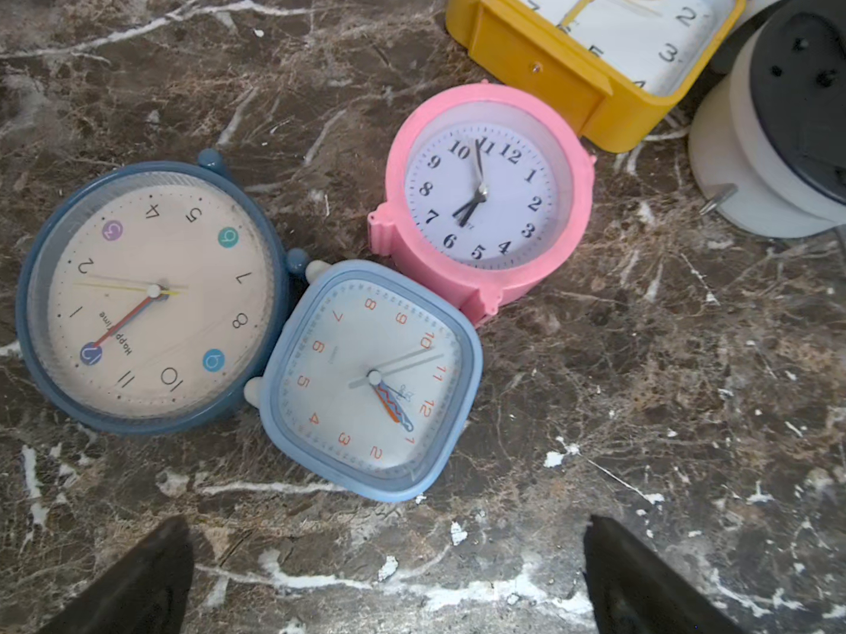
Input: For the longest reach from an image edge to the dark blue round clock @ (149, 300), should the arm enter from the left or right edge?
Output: Right
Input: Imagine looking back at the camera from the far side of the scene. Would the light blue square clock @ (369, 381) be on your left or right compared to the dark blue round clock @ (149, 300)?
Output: Left
